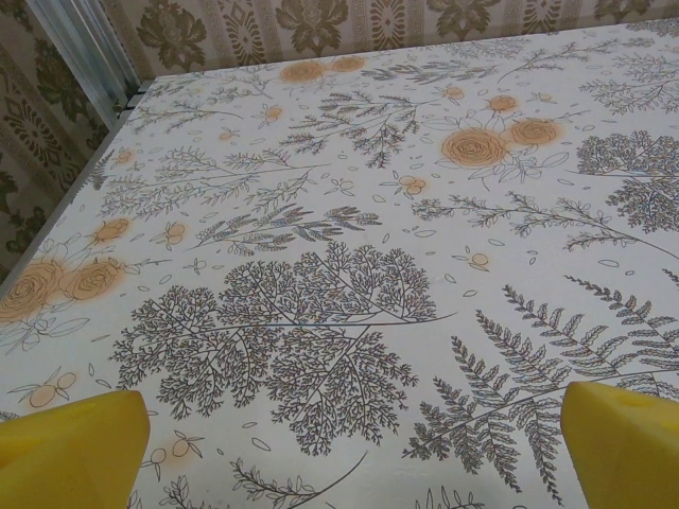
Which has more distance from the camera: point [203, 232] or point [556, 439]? point [203, 232]
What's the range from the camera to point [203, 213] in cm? about 25.8 centimetres
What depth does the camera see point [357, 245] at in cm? about 22.4 centimetres
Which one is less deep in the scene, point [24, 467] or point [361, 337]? point [24, 467]
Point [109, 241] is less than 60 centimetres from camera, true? yes
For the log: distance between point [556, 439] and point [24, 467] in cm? about 15.7 centimetres
